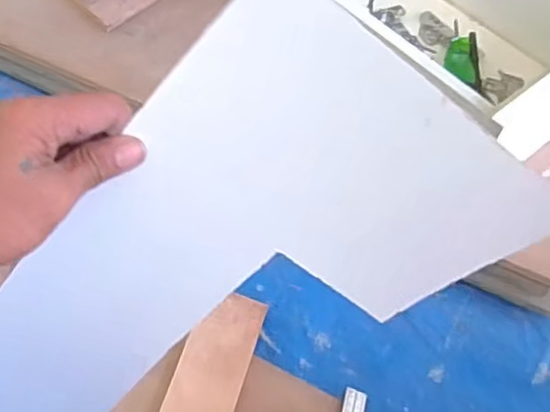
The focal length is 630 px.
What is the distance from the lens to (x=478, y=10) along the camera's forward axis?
106.4 centimetres

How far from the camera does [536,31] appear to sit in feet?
3.295

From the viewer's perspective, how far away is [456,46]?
982 millimetres

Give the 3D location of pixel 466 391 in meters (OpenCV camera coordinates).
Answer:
(0.233, 0.227, 0.870)

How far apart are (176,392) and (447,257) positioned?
49.7 cm

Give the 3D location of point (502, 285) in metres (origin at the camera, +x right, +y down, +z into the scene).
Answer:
(0.301, 0.100, 0.929)

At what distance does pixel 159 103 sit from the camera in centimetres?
34.1

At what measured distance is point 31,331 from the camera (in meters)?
0.434

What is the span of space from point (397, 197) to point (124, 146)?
0.158 metres

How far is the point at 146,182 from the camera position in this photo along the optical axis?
373 mm

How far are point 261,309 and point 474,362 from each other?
284 millimetres

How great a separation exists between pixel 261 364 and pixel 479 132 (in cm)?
56.6

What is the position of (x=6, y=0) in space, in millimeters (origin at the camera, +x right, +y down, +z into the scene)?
(-459, -351, 997)

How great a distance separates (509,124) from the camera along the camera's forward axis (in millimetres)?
730

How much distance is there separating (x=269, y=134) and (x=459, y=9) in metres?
0.828

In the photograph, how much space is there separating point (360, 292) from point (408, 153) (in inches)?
4.32

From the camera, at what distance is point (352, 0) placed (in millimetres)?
1036

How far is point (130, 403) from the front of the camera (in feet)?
2.573
